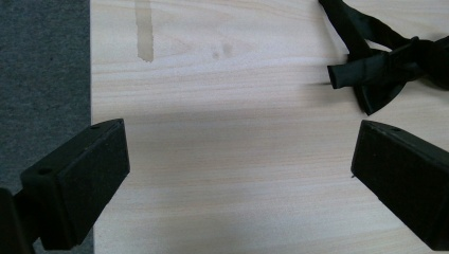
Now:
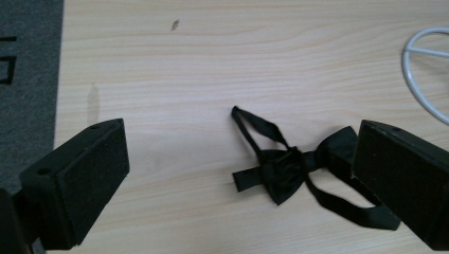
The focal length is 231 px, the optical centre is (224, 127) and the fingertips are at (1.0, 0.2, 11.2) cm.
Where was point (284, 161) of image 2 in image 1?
[398, 55]
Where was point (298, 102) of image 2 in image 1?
out of view
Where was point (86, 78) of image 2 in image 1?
out of view
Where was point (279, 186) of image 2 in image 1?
[375, 91]
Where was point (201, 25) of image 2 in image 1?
out of view
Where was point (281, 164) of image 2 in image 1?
[392, 59]
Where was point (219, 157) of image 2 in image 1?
[303, 51]
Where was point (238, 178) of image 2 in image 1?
[335, 72]
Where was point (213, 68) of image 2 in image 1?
out of view
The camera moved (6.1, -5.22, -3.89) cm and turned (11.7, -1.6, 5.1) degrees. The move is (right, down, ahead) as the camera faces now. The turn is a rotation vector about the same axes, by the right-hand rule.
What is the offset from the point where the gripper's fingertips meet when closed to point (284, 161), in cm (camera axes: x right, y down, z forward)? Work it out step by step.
Match in image 1: (398, 55)
Lens distortion: small
Corrected for the turn = (398, 55) rotated by (-11.7, 1.6, -5.1) degrees = (395, 89)
Shift in x = 395 - 284 = 111 px
Pixels from centre = 395 - 224 = 171 px
Depth = (focal length * move right - pixels from centre * move ahead) / shift = (231 * 6.1 - 171 * (-3.89)) / 111 = (1409.1 - (-665.19)) / 111 = 2074.29 / 111 = 18.7 cm
Right of the camera = (x - centre x) * depth / focal length = (284 - 224) * 18.7 / 231 = 4.9 cm
Down from the camera = (y - centre y) * depth / focal length = (161 - 127) * 18.7 / 231 = 2.8 cm
Offset = (right, down, depth) - fingertips = (4.9, 2.8, 18.7) - (1.0, 0.2, 11.2) = (3.9, 2.6, 7.5) cm
Would the fingertips close on that exact spot? no
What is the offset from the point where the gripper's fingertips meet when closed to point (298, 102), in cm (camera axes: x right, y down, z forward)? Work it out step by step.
Match in image 1: out of view, so can't triangulate
Estimated depth: about 23.7 cm
Right of the camera = (x - centre x) * depth / focal length = (298 - 224) * 23.7 / 231 = 7.6 cm
Down from the camera = (y - centre y) * depth / focal length = (102 - 127) * 23.7 / 231 = -2.6 cm
Offset = (right, down, depth) - fingertips = (7.6, -2.6, 23.7) - (1.0, 0.2, 11.2) = (6.6, -2.8, 12.5) cm
Would the fingertips close on that exact spot? no
